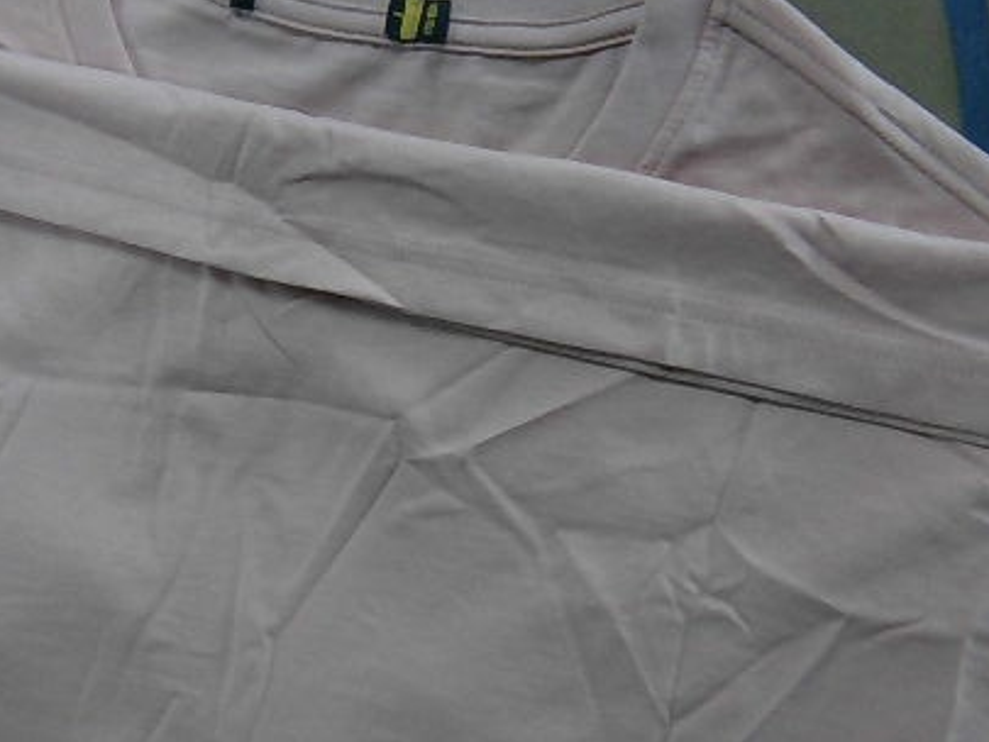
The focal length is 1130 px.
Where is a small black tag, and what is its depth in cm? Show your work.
Location: (413, 18)
Edge pixels: (386, 15), (449, 24)
Apparent size = sqrt((449 - 386)**2 + (24 - 15)**2) = 64 px
True size ~ 1.7 cm
Distance = focal length * true size / apparent size = 1130 * 1.7 / 64 = 30.0 cm
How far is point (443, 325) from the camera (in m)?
0.308
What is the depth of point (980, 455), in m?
0.277
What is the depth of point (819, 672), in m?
0.292
